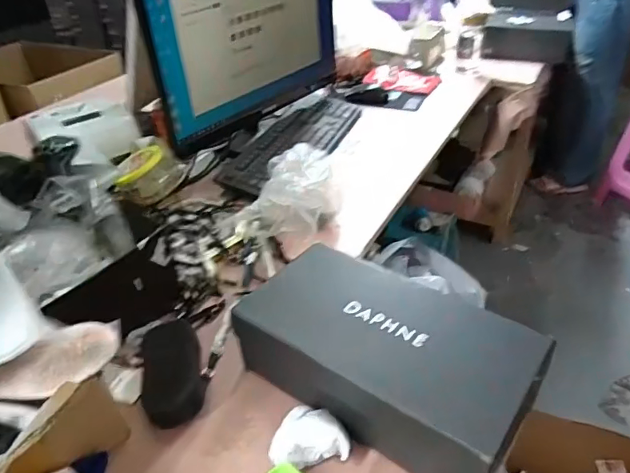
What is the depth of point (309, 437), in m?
0.480
